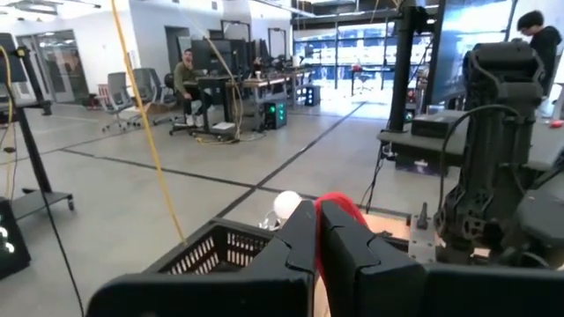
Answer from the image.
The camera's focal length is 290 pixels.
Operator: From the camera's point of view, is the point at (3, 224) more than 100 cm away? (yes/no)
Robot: Yes
